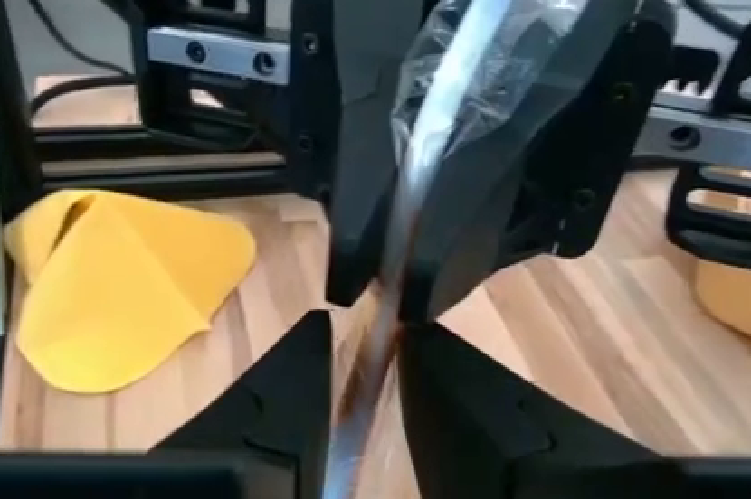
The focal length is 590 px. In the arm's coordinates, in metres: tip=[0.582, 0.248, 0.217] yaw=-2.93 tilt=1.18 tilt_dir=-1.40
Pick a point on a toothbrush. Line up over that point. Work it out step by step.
Toothbrush: pixel (453, 78)
Going straight down, the gripper lands: below the image
Gap right in the image ~ 0.008 m
Gap up in the image ~ 0.019 m
Image right, in the arm's axes = (cos(yaw), sin(yaw)) = (cos(-2.93), sin(-2.93)) = (-0.978, -0.210)
Image up, in the arm's axes = (-sin(yaw), cos(yaw)) = (0.210, -0.978)
Move = gap right * image right + gap up * image up = 0.008 * (-0.978, -0.210) + 0.019 * (0.210, -0.978) = (-0.004, -0.020) m
Goal = tip + move = (0.582, 0.248) + (-0.004, -0.020) = (0.578, 0.228) m
Length of the move = sqrt((-0.004)**2 + (-0.020)**2) = 0.02040 m
Lined up before moving (within 0.02 m)? 0.02040 >= 0.02, so no
